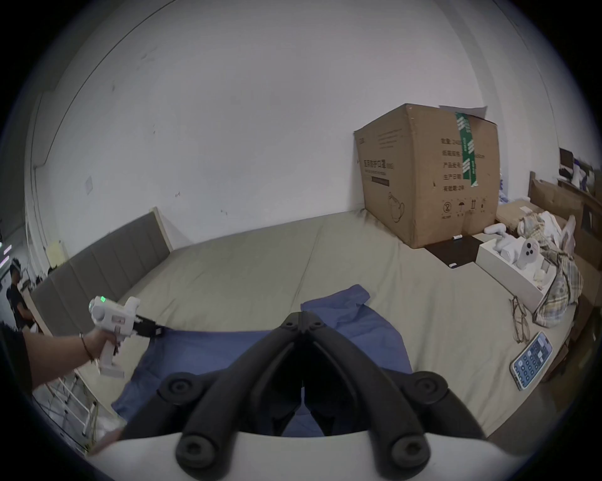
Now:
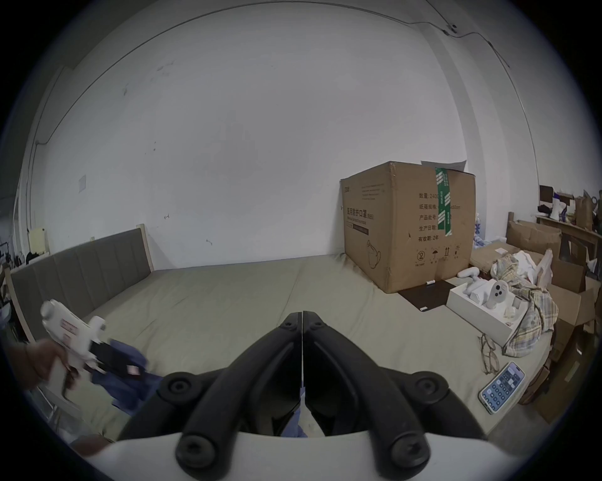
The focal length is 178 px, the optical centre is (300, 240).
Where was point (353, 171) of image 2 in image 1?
[366, 122]
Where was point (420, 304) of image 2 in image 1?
[449, 260]
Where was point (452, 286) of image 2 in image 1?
[480, 241]
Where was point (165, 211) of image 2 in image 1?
[175, 190]
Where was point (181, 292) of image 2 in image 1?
[200, 266]
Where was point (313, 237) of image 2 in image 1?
[330, 194]
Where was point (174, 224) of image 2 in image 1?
[186, 200]
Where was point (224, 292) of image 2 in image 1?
[242, 260]
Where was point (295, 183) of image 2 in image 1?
[305, 139]
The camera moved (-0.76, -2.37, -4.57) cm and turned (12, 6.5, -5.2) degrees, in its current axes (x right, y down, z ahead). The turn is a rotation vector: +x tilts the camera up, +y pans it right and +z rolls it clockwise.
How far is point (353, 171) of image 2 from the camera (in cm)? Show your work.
Same point in image 1: (366, 122)
Lens distortion: too large to triangulate
Estimated depth ≈ 111.9 cm
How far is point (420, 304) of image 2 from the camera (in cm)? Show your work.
Same point in image 1: (449, 260)
Lens distortion: too large to triangulate
Estimated depth ≈ 51.1 cm
